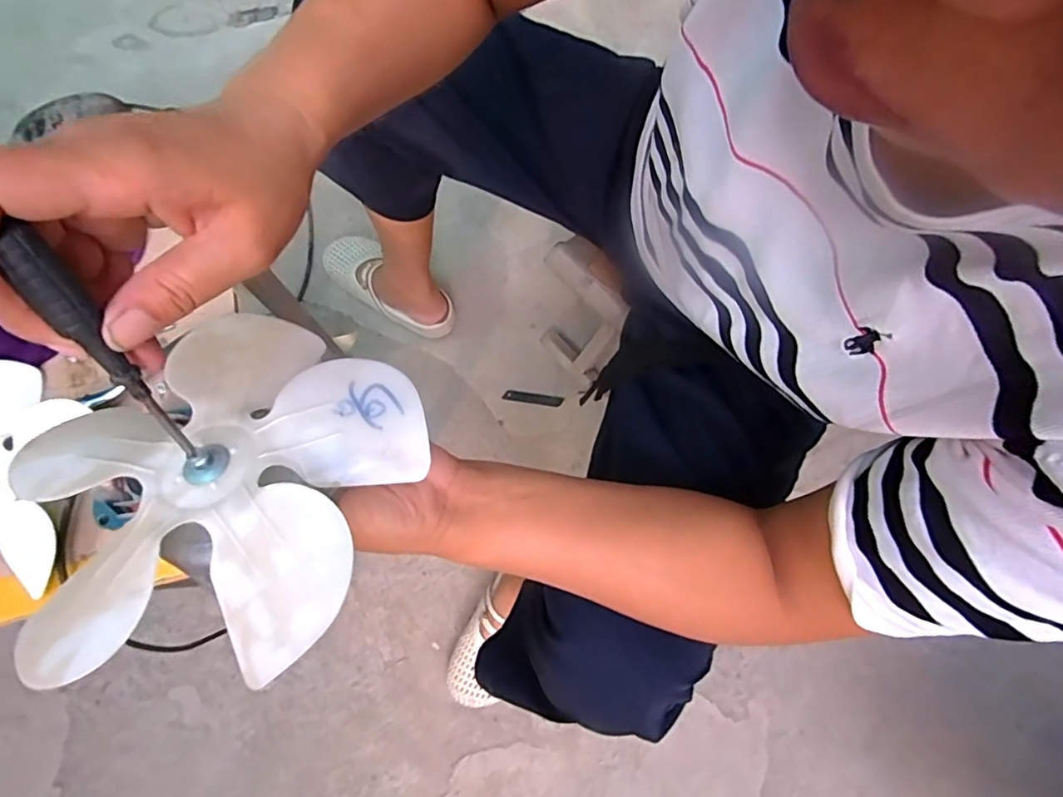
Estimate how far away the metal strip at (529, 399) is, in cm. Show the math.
Edges: (503, 394), (562, 403)
Physical span ≈ 10.1 cm
Span in the image = √((562 - 503)² + (403 - 394)²) = 60 px
Focal length ≈ 550 px
Depth = focal length · physical span / span in the image = 550 · 10.1 / 60 = 92.6 cm
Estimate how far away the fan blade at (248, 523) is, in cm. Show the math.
Edges: (7, 472), (429, 470)
Physical span ≈ 19.5 cm
Span in the image = √((429 - 7)² + (472 - 470)²) = 422 px
Depth = focal length · physical span / span in the image = 550 · 19.5 / 422 = 25.4 cm
